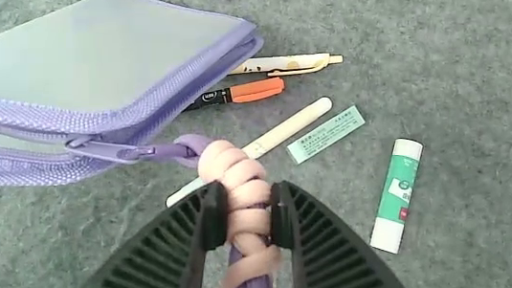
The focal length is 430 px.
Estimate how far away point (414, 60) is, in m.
0.343
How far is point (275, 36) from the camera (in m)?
0.345
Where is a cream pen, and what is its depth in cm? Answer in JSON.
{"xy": [282, 64], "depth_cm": 33.8}
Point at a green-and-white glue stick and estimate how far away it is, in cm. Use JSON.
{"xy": [399, 194], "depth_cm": 31.4}
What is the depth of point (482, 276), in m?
0.314
